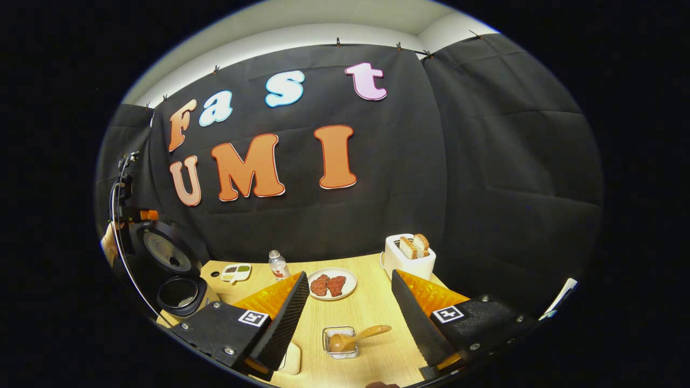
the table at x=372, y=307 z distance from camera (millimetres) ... 431
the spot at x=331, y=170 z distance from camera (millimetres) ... 745
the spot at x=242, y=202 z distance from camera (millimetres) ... 716
